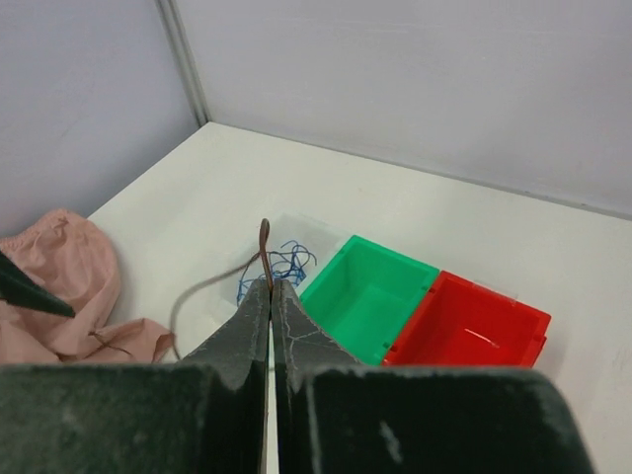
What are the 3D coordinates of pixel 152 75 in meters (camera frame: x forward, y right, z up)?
(0.870, -0.346, 0.341)

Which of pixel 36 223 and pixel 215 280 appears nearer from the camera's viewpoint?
pixel 215 280

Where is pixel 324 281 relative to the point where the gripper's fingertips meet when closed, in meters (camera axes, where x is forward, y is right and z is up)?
(0.379, 0.025, -0.038)

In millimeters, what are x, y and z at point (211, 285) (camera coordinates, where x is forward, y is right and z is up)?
(637, -159, -74)

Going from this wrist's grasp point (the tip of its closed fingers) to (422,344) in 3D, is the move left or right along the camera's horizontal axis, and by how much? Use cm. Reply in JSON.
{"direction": "right", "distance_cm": 14.1}

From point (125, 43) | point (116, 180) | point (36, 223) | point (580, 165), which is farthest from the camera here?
point (116, 180)

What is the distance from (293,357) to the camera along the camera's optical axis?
0.08 meters

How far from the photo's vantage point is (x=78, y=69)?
72.9 cm

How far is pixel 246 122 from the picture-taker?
967 mm

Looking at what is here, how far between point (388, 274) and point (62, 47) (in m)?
0.66

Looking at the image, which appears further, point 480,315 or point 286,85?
point 286,85

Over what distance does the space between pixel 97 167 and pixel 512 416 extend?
0.92 meters

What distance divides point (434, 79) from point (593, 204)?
0.31 meters

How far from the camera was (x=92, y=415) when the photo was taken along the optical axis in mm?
30

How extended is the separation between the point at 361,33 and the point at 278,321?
0.69m

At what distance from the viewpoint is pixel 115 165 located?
0.86 meters

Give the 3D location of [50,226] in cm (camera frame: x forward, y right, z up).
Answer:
(70.1, -46.3, 1.8)

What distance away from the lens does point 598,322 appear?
0.54 metres

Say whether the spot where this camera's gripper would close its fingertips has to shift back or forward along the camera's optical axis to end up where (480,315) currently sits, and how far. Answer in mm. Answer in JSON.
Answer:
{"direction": "forward", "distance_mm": 364}

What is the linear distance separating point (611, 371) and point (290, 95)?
670mm

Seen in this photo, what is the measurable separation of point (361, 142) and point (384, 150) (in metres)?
0.05

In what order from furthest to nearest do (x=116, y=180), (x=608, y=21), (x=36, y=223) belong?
(x=116, y=180)
(x=36, y=223)
(x=608, y=21)

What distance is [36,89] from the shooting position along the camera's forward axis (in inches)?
26.66

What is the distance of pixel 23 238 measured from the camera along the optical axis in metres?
0.68

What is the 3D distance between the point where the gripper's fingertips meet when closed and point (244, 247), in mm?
541

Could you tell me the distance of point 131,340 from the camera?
1.852 feet

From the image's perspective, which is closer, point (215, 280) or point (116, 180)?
point (215, 280)
